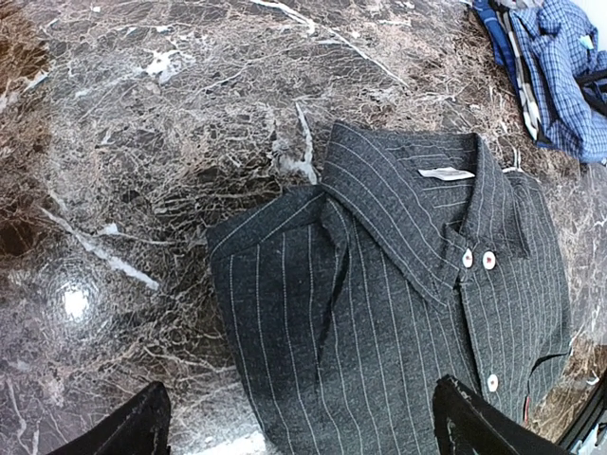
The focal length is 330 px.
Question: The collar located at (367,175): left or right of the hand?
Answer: right

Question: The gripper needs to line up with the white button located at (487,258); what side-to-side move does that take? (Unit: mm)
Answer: 120 to the right

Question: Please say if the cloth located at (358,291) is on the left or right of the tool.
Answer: right

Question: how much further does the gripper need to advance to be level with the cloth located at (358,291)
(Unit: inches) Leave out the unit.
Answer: 2.4

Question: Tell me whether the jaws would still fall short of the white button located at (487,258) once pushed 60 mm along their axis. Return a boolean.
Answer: true

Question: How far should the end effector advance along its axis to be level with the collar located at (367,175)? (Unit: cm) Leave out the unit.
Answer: 8.9

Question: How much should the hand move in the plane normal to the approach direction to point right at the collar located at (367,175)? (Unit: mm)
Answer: 32 to the right; 48 up

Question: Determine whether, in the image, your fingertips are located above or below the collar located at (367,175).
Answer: below

